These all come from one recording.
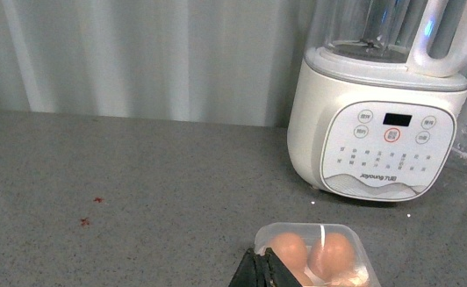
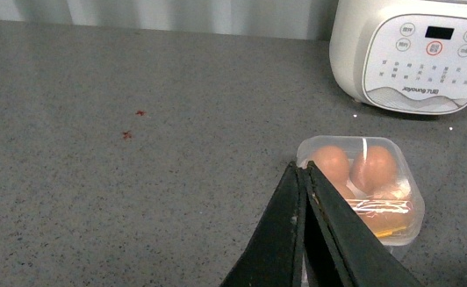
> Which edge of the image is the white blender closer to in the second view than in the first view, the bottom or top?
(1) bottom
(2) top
2
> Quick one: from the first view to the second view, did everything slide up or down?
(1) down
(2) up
2
